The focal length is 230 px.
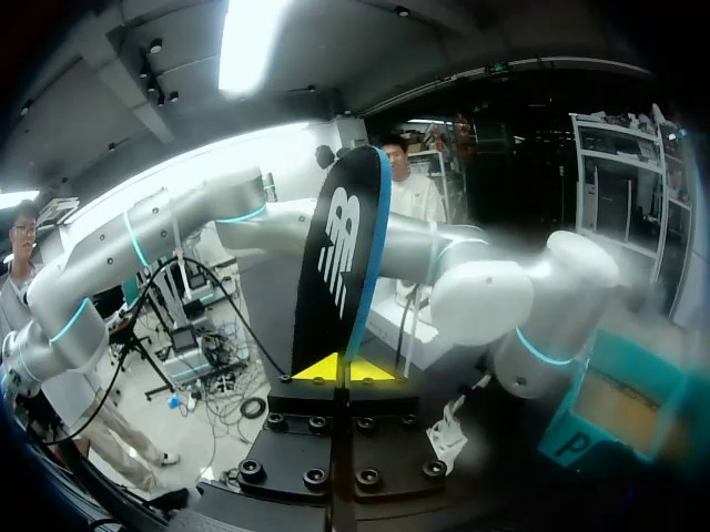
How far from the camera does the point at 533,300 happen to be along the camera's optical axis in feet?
0.574

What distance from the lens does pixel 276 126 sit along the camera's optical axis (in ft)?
13.014

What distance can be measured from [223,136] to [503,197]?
5.384 metres

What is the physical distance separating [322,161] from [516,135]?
377.6cm

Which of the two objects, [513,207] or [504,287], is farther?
[513,207]

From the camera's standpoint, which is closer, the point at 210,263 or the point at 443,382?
the point at 443,382

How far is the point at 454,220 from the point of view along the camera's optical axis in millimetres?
3330

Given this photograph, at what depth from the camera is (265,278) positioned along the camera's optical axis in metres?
1.410

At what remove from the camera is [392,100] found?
363.8 cm

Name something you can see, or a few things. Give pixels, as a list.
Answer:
- insole [344, 266]

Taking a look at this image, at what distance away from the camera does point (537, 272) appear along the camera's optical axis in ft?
0.570

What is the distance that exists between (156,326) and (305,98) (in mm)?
5154

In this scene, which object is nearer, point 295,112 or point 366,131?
point 295,112

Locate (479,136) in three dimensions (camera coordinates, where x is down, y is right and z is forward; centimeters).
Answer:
(-233.8, 234.4, 318.9)

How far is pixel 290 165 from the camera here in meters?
4.322

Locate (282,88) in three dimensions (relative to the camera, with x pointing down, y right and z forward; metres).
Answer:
(-3.556, -1.282, 3.475)

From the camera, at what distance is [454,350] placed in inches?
23.65

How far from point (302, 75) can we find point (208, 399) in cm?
487.1
